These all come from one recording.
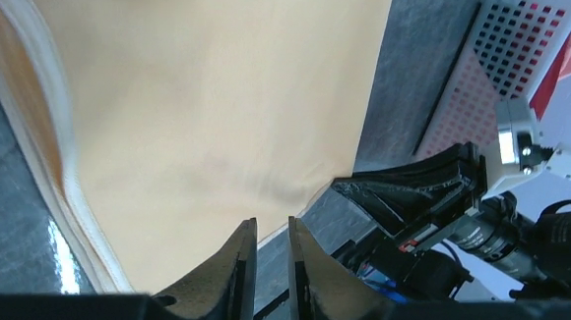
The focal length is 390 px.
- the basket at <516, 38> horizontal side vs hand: right
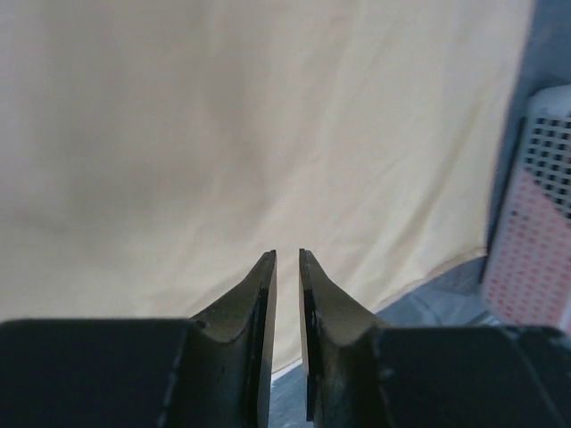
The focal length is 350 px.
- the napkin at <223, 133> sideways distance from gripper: left 3.2 centimetres
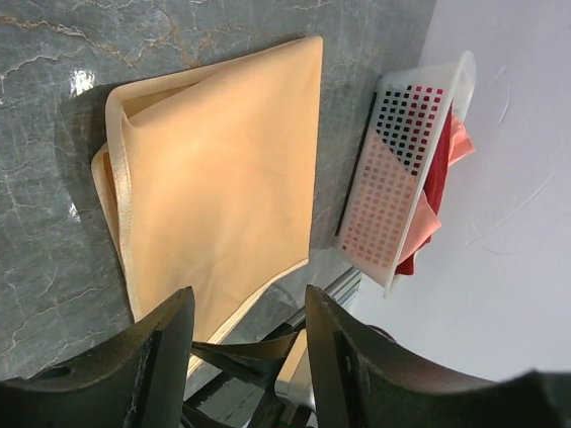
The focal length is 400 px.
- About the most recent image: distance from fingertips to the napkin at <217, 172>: 16.5 centimetres
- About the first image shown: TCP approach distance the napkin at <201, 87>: 8.2 centimetres
